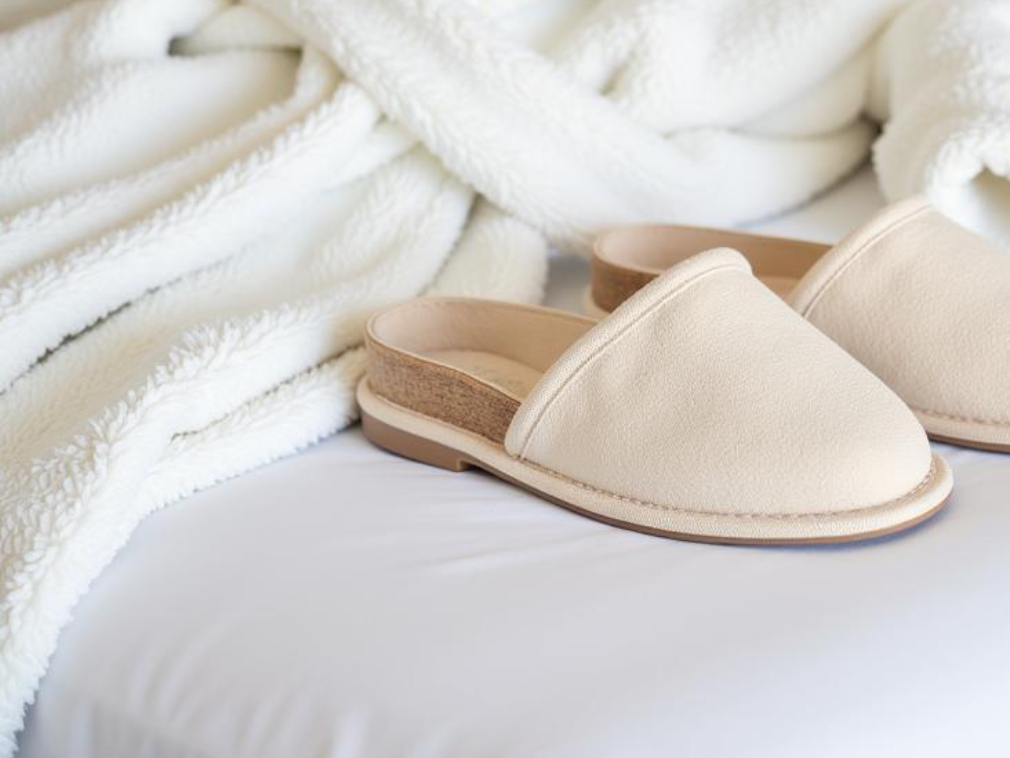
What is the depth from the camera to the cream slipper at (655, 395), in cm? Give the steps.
Edges: (360, 425), (923, 429)
Real size across the line of sight ≈ 23.9 cm
Size in the image = √((923 − 360)² + (429 − 425)²) = 563 px
Focal length ≈ 1760 px
Depth = focal length × real size ÷ size in the image = 1760 × 23.9 ÷ 563 = 74.7 cm
